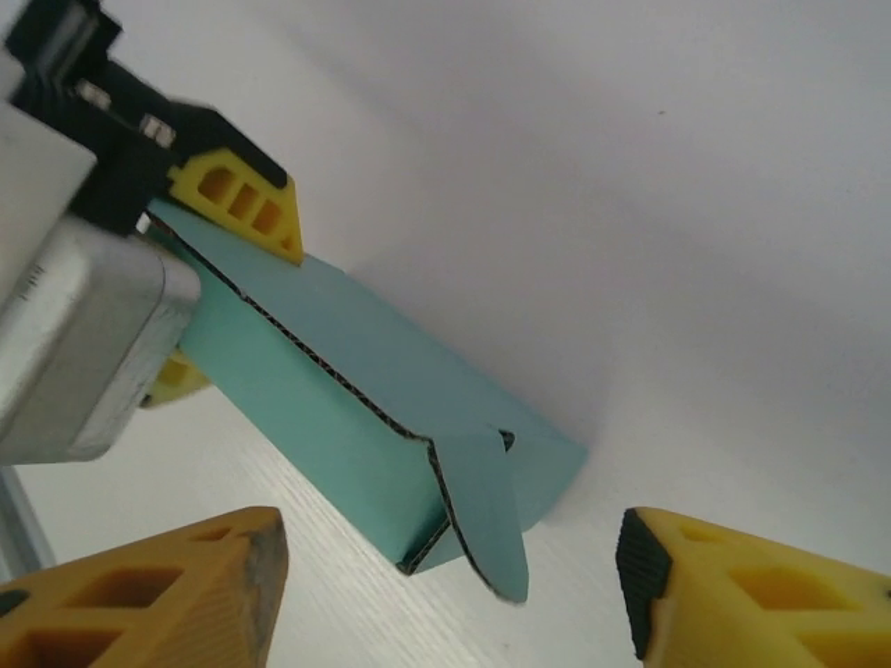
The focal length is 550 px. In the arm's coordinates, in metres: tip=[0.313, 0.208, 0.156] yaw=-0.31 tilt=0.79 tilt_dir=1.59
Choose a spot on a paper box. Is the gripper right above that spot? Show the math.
Paper box: pixel (437, 465)
Where the gripper would land: (507, 525)
Gap right in the picture ≈ -0.009 m
Gap up in the picture ≈ 0.014 m
Picture right, in the arm's axes = (cos(yaw), sin(yaw)) = (cos(-0.31), sin(-0.31)) = (0.952, -0.305)
Picture up, in the arm's axes = (-sin(yaw), cos(yaw)) = (0.305, 0.952)
Move = gap right · picture right + gap up · picture up = -0.009 · (0.952, -0.305) + 0.014 · (0.305, 0.952) = (-0.004, 0.016) m
Goal = tip + move = (0.313, 0.208) + (-0.004, 0.016) = (0.309, 0.224) m
Length of the move = √((-0.004)² + 0.016²) = 0.016 m
Lined up (within 0.02 m)? 0.016 < 0.02, so yes
